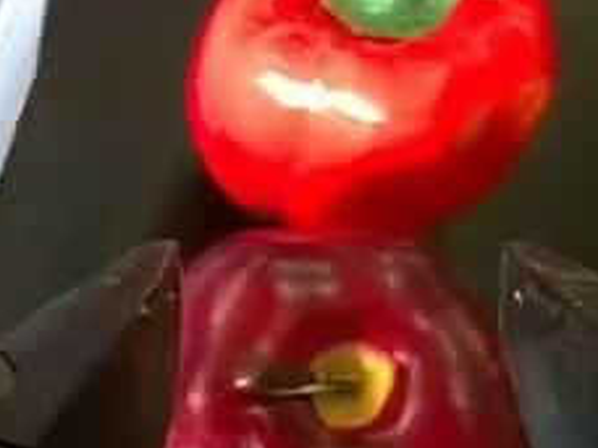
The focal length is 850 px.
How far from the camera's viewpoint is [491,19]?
17.4 cm

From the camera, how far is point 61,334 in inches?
3.00

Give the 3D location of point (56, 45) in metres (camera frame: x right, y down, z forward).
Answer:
(-0.071, -0.052, 0.242)

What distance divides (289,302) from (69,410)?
0.239 feet

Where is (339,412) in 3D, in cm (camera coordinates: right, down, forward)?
(0.6, 2.8, 13.0)

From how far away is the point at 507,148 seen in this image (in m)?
0.18

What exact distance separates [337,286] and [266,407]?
0.02 metres

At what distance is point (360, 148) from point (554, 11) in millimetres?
155

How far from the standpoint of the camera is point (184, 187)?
0.23 metres

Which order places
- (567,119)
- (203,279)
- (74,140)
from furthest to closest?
(567,119) > (74,140) > (203,279)

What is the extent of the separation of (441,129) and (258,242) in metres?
0.05

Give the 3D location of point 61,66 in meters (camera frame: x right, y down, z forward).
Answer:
(-0.068, -0.045, 0.239)

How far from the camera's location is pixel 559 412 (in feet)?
0.30

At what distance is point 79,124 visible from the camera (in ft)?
0.76

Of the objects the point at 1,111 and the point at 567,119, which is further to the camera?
the point at 567,119

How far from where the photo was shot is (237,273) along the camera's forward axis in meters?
0.14

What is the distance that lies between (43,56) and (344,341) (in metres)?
0.15

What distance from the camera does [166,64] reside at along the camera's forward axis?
247mm

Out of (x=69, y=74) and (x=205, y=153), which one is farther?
(x=69, y=74)

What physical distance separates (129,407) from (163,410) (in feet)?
0.05

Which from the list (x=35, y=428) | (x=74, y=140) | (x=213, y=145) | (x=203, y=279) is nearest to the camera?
(x=35, y=428)

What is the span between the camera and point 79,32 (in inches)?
9.66
